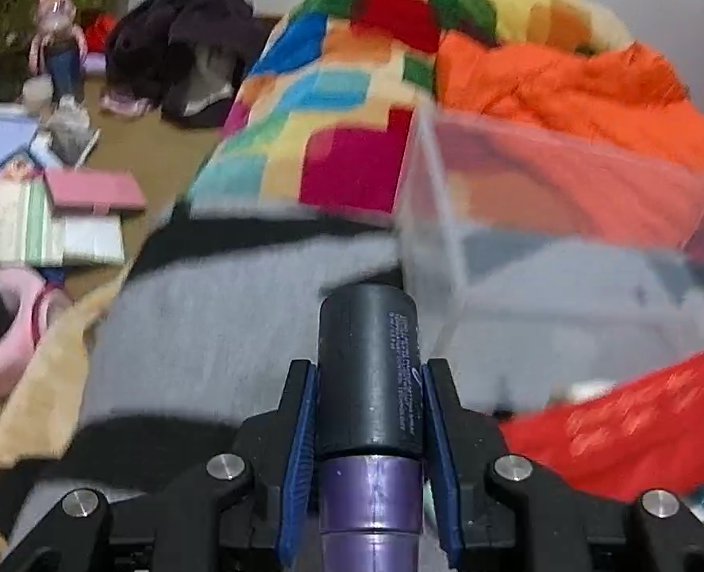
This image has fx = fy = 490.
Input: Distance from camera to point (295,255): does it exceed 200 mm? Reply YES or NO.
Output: YES
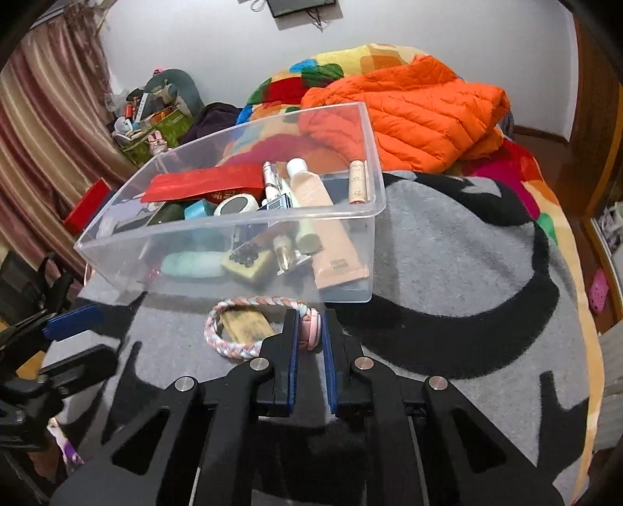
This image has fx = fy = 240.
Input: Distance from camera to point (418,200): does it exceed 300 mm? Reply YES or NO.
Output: NO
